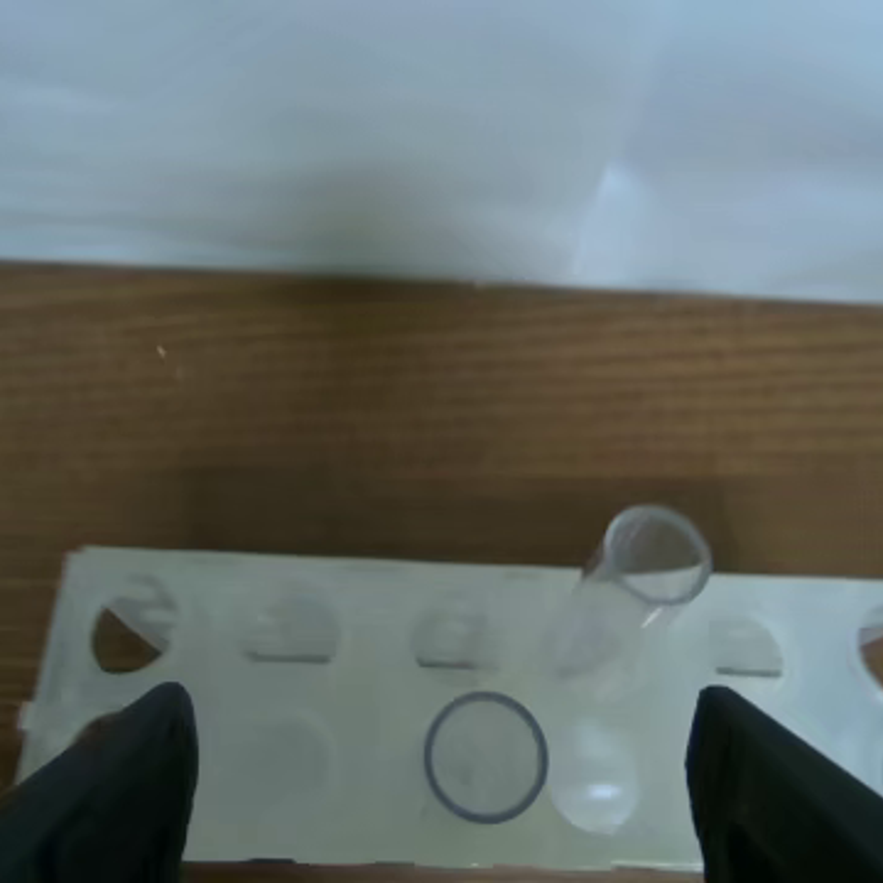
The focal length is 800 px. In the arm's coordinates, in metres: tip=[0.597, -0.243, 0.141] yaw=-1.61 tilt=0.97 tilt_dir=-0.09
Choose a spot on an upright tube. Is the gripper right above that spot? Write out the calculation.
Upright tube: pixel (484, 759)
Where the gripper would land: (417, 783)
Error right in the image ~ 0.013 m
Error up in the image ~ 0.006 m
Image right, in the arm's axes = (cos(yaw), sin(yaw)) = (cos(-1.61), sin(-1.61)) = (-0.039, -0.999)
Image up, in the arm's axes = (-sin(yaw), cos(yaw)) = (0.999, -0.039)
Move = error right * image right + error up * image up = 0.013 * (-0.039, -0.999) + 0.006 * (0.999, -0.039) = (0.005, -0.013) m
Goal = tip + move = (0.597, -0.243) + (0.005, -0.013) = (0.602, -0.256) m
Distance to move = sqrt(0.005**2 + (-0.013)**2) = 0.014 m
Lined up (within 0.02 m)? 0.014 < 0.02, so yes
